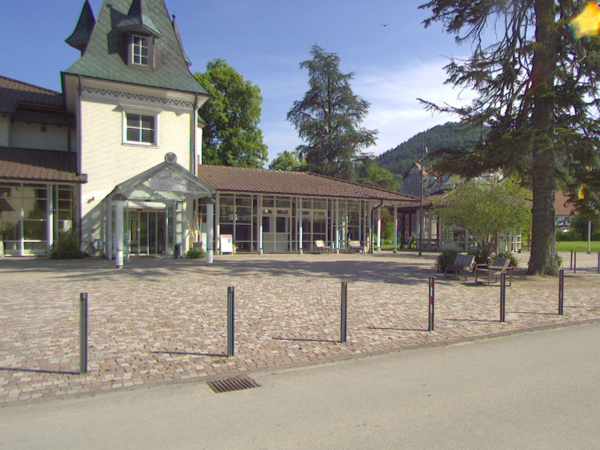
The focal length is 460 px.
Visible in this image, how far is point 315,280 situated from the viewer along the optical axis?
12779 mm

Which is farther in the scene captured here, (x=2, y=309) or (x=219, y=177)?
(x=219, y=177)

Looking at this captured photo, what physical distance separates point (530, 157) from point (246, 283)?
36.0 ft

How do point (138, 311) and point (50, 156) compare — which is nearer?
point (138, 311)

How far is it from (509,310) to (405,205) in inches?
1066

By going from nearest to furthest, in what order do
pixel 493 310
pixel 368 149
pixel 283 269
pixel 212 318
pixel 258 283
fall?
pixel 212 318 → pixel 493 310 → pixel 258 283 → pixel 283 269 → pixel 368 149

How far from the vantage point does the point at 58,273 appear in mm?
13677

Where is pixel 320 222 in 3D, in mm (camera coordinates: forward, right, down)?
(29279, 1334, -169)

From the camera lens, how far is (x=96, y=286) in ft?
37.8

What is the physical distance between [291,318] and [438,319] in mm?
2696

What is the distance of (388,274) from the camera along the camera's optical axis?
48.0 ft

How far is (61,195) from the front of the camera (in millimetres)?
26762

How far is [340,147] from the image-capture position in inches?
1815

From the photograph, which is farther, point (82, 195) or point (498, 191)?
point (498, 191)

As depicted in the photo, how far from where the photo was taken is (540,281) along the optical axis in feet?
44.5

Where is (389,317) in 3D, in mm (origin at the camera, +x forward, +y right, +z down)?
(8316, 1638, 1624)

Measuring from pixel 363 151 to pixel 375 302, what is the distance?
40513mm

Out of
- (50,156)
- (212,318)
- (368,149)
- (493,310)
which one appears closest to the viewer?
(212,318)

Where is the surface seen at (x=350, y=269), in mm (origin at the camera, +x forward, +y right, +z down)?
(16003, 1770, 1474)

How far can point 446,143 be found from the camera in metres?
17.8

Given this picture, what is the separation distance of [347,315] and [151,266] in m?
9.52

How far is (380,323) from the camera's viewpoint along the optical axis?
307 inches

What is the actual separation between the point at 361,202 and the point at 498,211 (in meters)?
8.60
